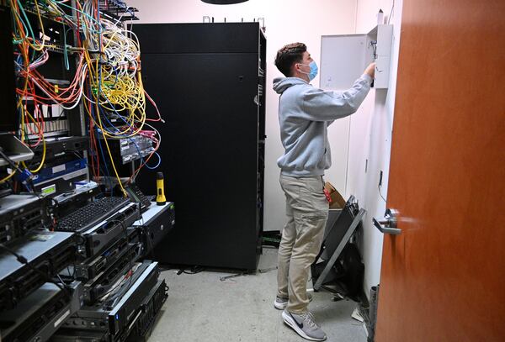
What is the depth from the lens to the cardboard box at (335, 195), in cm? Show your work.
Edges: (328, 181), (337, 208)
Actual size across the line of sight ~ 23.8 cm
Size in pixels = sqrt((337 - 328)**2 + (208 - 181)**2) = 28 px
Focal length ~ 350 px
Depth = focal length * actual size / size in pixels = 350 * 23.8 / 28 = 297.5 cm
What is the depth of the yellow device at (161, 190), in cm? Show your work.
Edges: (161, 172), (161, 205)
Actual size across the line of sight ~ 20.6 cm
Size in pixels = 205 - 172 = 33 px
Depth = focal length * actual size / size in pixels = 350 * 20.6 / 33 = 218.5 cm
